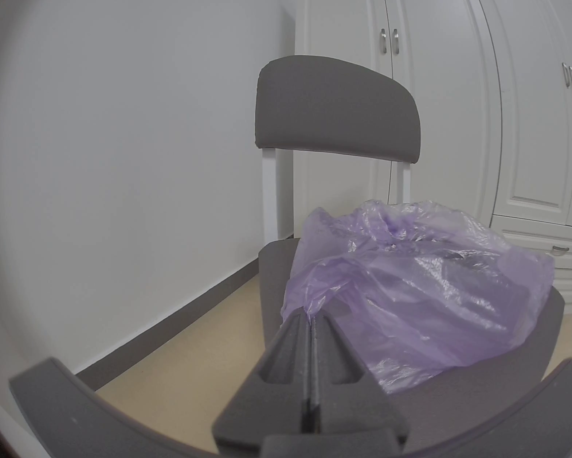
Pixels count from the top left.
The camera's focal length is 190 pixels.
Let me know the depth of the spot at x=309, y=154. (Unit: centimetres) 71.6
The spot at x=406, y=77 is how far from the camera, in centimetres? 43.9
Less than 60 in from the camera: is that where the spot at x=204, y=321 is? yep
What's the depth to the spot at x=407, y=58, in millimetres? 410
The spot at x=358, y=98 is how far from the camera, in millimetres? 304
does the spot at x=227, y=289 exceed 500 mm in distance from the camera yep
